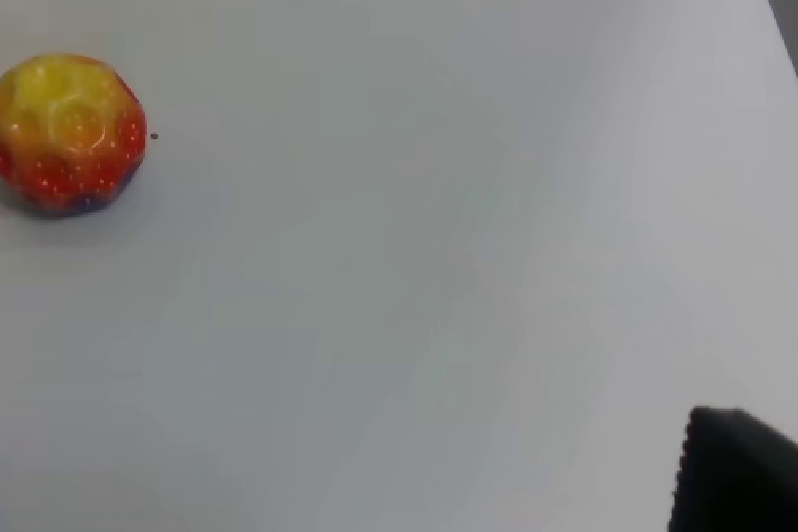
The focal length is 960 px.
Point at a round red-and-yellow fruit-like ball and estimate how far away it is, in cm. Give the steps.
Position in the image: (62, 120)
Edge pixels: (10, 185), (118, 77)
Apparent size = sqrt((118 - 10)^2 + (185 - 77)^2) = 153 px
Real size ≈ 5.6 cm
Depth = focal length * real size / apparent size = 960 * 5.6 / 153 = 35.1 cm
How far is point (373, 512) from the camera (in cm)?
31.1
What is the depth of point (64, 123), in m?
0.343
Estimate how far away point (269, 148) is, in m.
0.403
